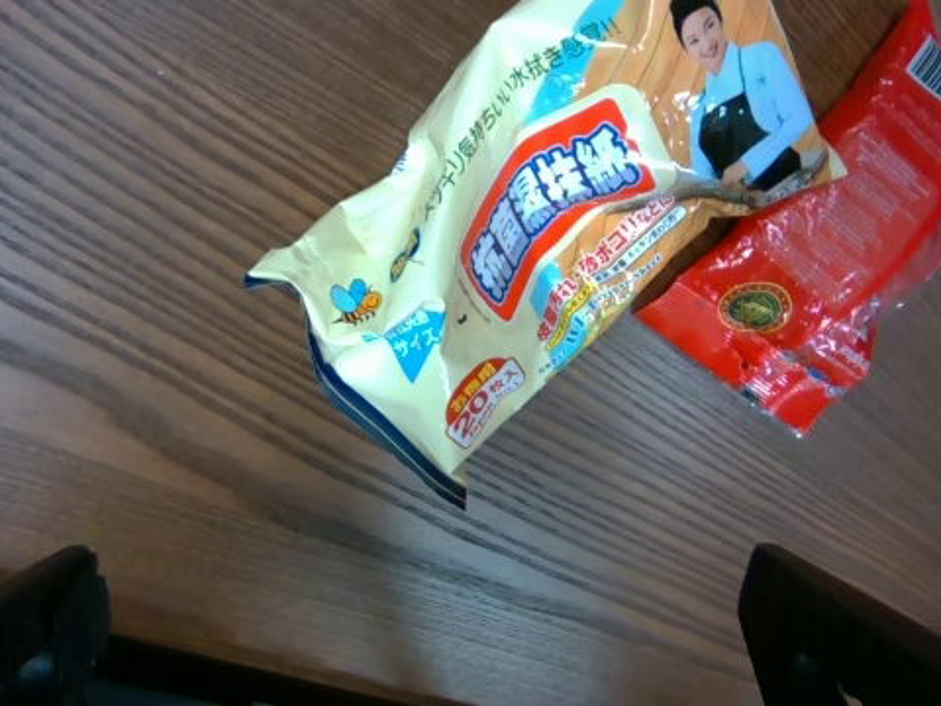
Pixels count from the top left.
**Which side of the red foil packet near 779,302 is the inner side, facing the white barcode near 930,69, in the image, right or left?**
Right.

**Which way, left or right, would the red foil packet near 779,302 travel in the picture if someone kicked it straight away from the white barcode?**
Left.

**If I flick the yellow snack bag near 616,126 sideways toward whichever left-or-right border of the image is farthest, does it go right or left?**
Left.

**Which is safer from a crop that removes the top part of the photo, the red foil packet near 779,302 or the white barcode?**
The red foil packet.

